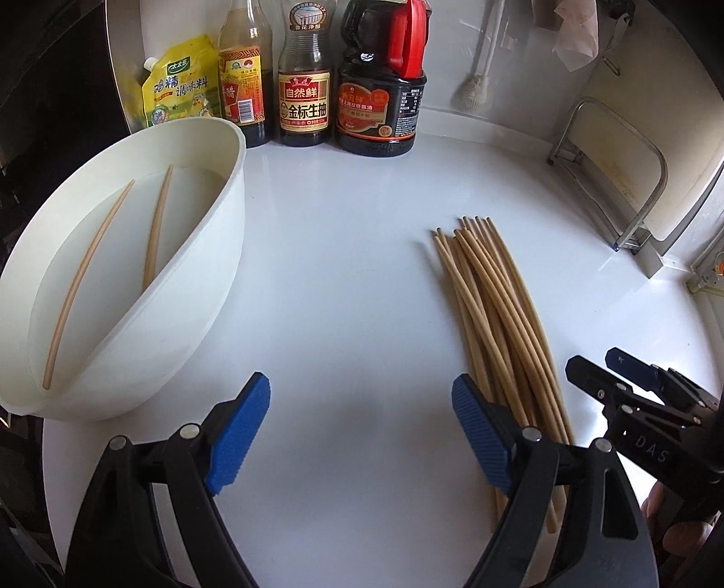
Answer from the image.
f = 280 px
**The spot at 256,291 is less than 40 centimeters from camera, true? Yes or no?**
yes

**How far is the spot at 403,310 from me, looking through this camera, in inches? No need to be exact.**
It's about 7 inches away.

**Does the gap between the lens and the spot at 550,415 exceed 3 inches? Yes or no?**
yes

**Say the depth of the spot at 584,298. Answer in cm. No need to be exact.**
Somewhere near 21 centimeters.

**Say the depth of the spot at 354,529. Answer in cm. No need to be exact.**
Maybe 11 centimeters.

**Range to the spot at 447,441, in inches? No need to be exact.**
I'd estimate 6 inches.

